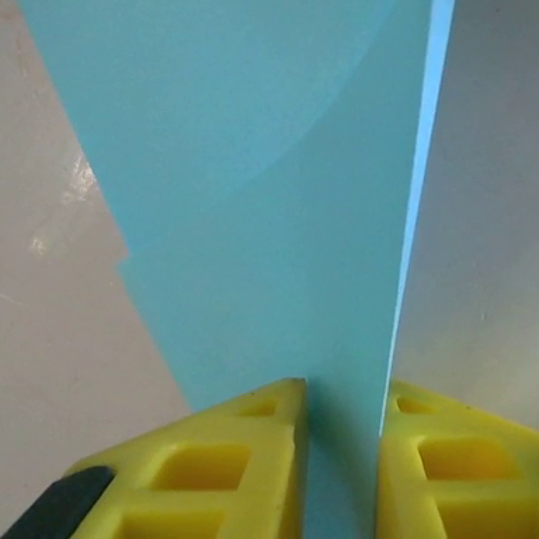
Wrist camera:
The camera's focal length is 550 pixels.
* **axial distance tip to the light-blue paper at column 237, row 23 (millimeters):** 38
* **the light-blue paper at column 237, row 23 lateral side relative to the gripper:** left
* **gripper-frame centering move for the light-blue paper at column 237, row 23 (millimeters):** left by 19, up by 57
